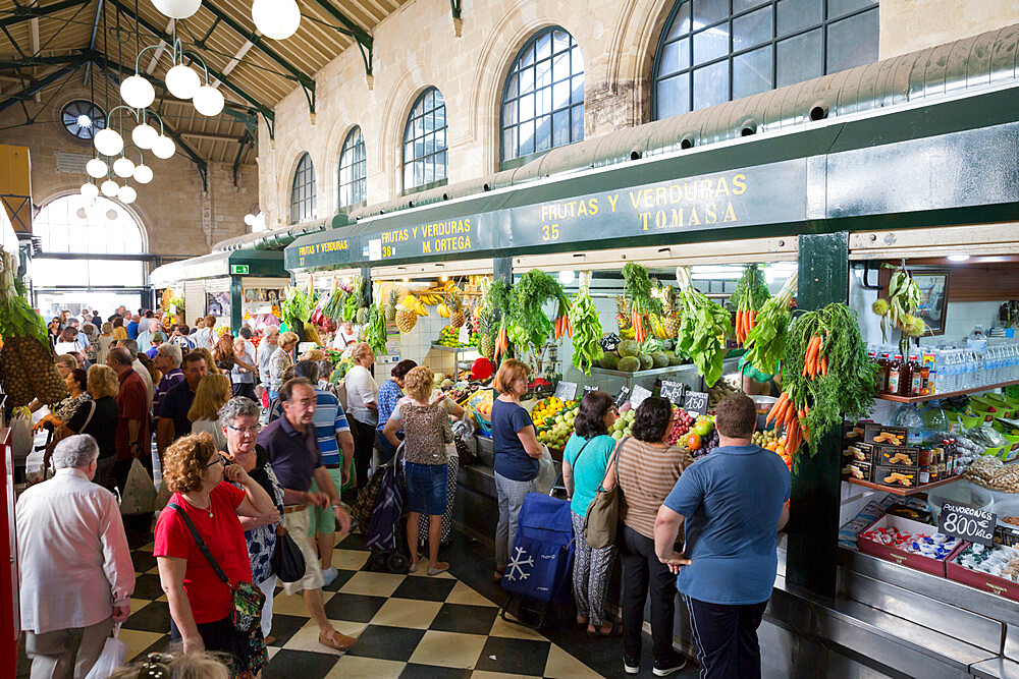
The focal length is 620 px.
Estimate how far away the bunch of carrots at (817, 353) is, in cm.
281.2
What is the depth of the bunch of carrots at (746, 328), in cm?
367.4
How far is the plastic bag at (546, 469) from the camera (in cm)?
451.6
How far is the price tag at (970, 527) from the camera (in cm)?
290.6
